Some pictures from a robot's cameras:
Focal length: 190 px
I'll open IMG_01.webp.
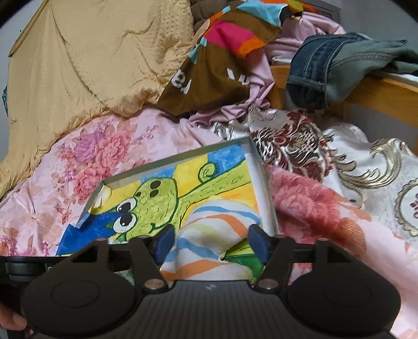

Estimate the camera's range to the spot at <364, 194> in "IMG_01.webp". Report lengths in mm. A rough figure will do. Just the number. 158
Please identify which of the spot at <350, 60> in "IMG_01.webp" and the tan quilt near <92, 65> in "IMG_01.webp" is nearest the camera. spot at <350, 60> in "IMG_01.webp"
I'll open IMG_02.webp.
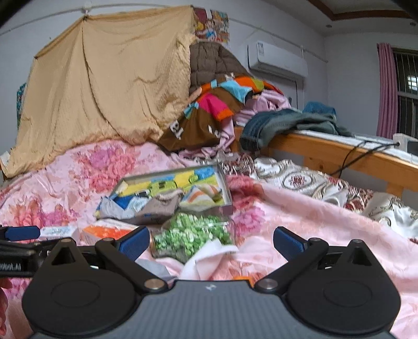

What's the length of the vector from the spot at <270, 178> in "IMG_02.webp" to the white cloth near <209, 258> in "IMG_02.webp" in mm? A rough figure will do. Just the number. 298
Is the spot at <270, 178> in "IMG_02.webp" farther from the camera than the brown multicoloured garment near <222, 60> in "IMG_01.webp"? Yes.
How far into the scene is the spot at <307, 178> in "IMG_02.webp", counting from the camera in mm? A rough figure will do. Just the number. 435
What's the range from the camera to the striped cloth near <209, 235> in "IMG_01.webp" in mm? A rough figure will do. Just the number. 173
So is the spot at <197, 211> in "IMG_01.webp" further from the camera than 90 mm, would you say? Yes.
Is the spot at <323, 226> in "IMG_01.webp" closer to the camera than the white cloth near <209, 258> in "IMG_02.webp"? Yes.
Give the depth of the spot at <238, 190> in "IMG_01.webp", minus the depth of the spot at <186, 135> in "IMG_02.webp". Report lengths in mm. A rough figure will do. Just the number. -552
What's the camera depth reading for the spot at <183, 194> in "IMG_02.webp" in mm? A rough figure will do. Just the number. 486
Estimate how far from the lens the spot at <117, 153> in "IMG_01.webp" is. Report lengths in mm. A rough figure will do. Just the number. 556
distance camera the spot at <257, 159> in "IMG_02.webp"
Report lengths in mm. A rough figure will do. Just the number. 585
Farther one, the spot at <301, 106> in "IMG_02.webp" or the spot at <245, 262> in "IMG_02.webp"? spot at <301, 106> in "IMG_02.webp"
